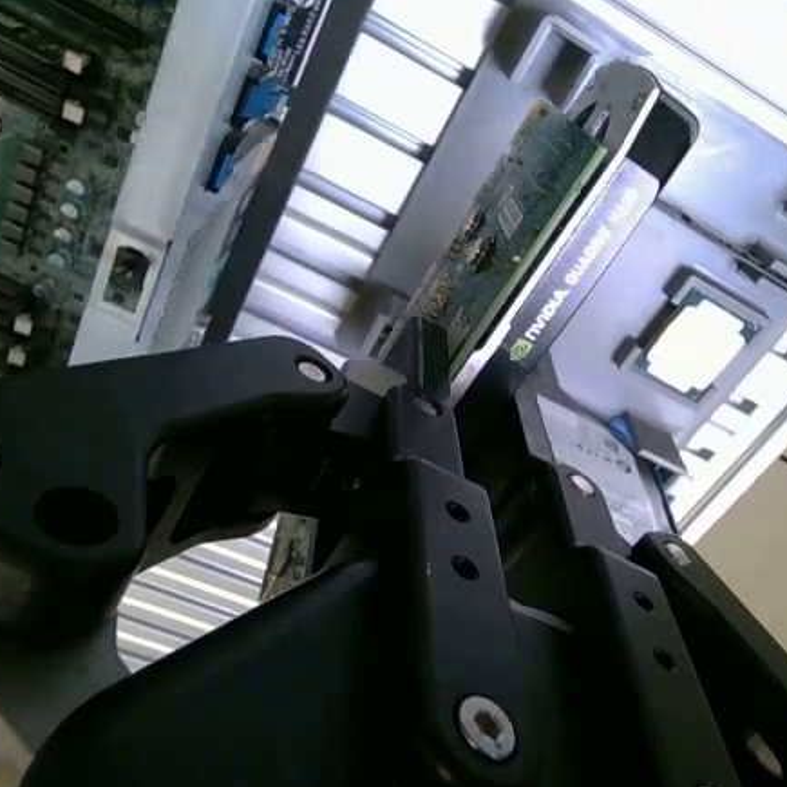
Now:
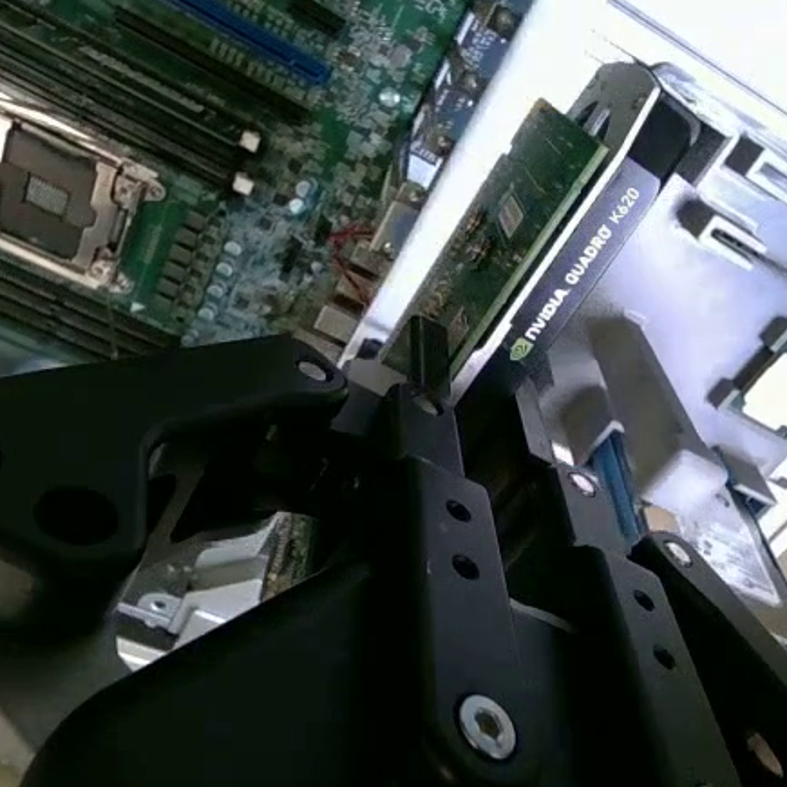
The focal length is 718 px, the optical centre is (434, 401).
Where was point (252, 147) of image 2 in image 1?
[76, 69]
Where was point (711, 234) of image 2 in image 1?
hidden
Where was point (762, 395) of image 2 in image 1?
[665, 352]
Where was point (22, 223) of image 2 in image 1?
out of view
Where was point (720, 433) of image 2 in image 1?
[628, 397]
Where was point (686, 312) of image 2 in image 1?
hidden
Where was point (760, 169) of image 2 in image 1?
hidden
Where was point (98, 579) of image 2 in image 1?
on the gripper
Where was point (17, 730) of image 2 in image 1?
on the gripper
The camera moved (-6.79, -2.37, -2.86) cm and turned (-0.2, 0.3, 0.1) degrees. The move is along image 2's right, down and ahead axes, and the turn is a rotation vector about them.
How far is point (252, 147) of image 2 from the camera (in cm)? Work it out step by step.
In image 1: (76, 69)
Lens distortion: small
Without the rotation = (76, 69) rotated by (0.2, -0.3, -0.1) degrees = (70, 66)
Shift in x = 70 - 252 = -182 px
Pixels from centre = 70 - 434 = -364 px
Depth = (focal length · move right - pixels from centre · move ahead) / shift = (718 · (-6.79) - (-364) · (-2.86)) / (-182) = (-4875.22 - 1041.04) / (-182) = -5916.26 / (-182) = 32.5 cm
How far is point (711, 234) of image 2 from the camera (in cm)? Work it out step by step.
In image 1: hidden, so can't triangulate
Estimated depth ≈ 36.3 cm
